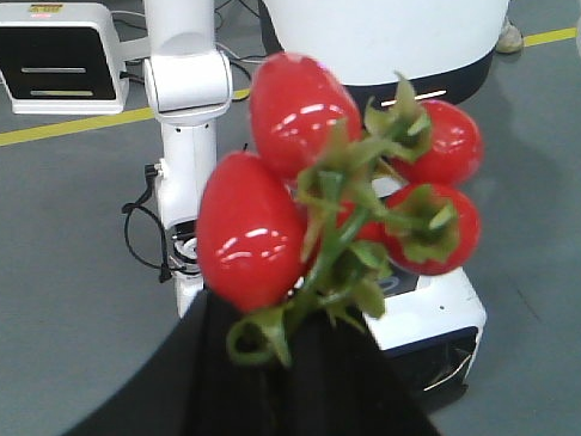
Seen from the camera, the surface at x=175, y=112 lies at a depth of 692 mm.
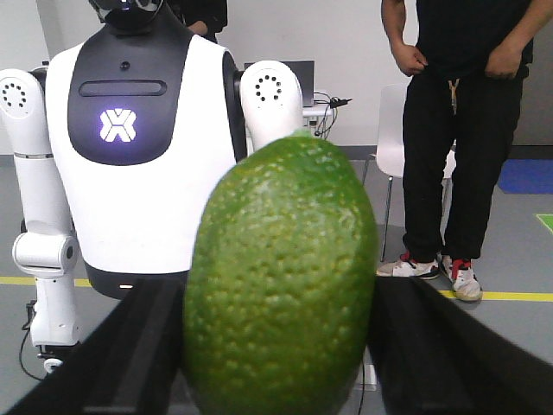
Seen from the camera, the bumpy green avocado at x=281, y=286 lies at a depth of 96 mm.
